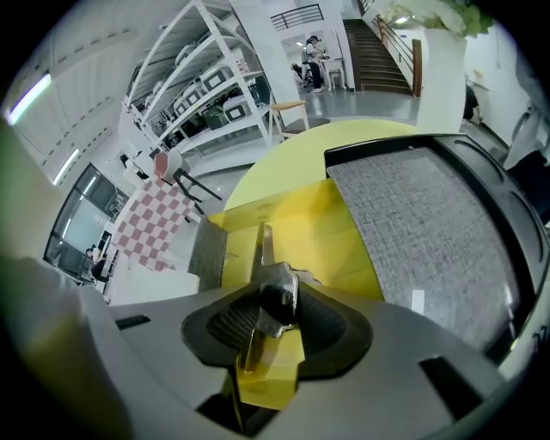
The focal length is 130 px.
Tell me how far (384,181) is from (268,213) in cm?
14.2

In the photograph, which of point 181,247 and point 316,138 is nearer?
point 316,138

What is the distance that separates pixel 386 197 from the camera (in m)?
0.091

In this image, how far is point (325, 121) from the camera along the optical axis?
1084 mm

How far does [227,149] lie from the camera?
2.224 meters

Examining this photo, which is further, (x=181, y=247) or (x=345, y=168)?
(x=181, y=247)

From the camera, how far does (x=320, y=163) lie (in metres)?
0.253

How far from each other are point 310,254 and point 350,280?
0.174 ft

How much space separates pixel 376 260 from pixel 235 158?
2.130 m

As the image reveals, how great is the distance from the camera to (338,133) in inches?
11.48

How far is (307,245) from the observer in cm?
15.8

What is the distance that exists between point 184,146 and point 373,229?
8.722 ft

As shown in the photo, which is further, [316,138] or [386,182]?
[316,138]

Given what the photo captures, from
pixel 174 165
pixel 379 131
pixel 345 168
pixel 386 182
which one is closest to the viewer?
pixel 386 182

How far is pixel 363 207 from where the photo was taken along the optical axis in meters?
0.095

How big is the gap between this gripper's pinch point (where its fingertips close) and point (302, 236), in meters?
0.078

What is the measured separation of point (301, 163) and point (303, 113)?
0.926 meters

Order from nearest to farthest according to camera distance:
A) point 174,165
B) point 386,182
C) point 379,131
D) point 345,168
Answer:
point 386,182 → point 345,168 → point 379,131 → point 174,165

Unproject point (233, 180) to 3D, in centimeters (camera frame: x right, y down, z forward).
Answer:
(-66.1, -58.7, 182.6)

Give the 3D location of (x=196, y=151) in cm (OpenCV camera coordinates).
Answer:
(-185.7, -156.9, 247.9)

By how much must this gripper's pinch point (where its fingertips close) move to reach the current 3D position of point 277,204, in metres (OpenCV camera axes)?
(0.006, -0.074, 0.062)

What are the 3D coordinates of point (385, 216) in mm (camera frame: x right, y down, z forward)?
(82, -3, 83)

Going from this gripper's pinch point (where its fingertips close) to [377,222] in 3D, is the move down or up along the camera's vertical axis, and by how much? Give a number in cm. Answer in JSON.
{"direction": "up", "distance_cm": 5.2}

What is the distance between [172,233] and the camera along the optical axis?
1.007m

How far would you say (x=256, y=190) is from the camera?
269 mm

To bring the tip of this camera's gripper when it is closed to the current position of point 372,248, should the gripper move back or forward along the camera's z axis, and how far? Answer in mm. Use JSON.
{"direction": "back", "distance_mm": 29}

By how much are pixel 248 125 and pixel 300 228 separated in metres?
1.450
